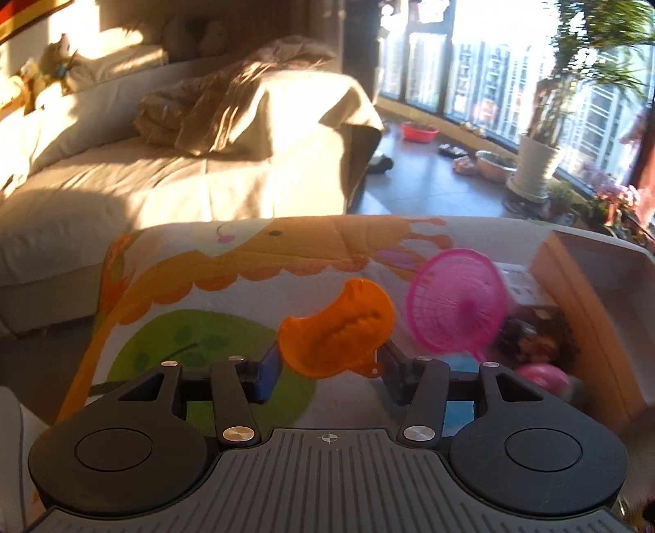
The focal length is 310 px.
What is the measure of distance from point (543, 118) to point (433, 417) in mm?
2122

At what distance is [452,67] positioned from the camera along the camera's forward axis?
7.776 feet

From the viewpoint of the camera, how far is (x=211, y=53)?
1.01 metres

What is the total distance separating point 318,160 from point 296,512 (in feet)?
2.70

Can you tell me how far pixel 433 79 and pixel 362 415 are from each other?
341.6 centimetres

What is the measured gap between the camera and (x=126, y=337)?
0.21m

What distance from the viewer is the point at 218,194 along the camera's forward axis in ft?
2.39

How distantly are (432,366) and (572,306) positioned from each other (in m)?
0.19

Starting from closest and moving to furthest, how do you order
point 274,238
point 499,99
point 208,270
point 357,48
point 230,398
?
point 230,398 < point 208,270 < point 274,238 < point 357,48 < point 499,99

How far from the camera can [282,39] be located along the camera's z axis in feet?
2.63

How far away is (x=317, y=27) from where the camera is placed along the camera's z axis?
81.5 cm

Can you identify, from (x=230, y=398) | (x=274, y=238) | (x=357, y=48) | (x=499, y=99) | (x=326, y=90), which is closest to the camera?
(x=230, y=398)

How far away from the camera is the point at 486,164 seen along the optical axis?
1.88 meters

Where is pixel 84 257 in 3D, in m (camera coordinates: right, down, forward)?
(-0.676, -0.036, 0.656)

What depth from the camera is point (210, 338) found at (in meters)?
0.22

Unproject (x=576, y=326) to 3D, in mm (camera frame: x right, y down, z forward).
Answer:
(197, 45, 181)

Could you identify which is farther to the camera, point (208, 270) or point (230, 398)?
point (208, 270)

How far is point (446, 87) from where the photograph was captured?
253.5 cm

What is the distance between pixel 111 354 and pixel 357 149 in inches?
30.85

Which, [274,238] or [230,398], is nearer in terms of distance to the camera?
[230,398]

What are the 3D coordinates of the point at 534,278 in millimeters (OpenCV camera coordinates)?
(194, 7, 242)

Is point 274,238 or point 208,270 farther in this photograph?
point 274,238

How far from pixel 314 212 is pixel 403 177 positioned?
115.1 cm
